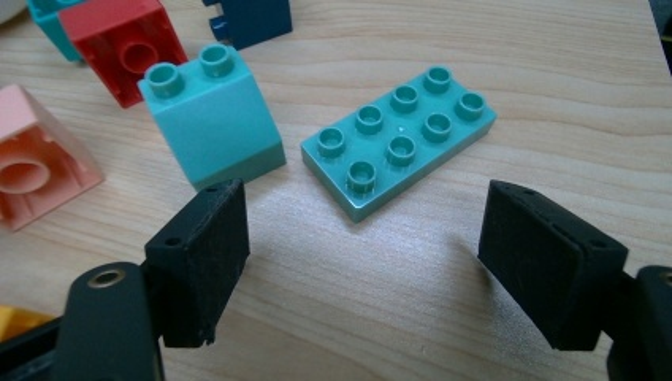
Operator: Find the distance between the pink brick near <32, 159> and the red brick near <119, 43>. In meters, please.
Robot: 0.05m
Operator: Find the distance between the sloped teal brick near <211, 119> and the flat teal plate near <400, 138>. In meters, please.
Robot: 0.06m
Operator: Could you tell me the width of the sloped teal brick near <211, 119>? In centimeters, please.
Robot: 3cm
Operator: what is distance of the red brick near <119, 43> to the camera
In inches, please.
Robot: 5in
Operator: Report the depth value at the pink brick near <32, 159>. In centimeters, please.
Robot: 10cm
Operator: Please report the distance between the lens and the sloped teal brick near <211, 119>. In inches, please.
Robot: 4in
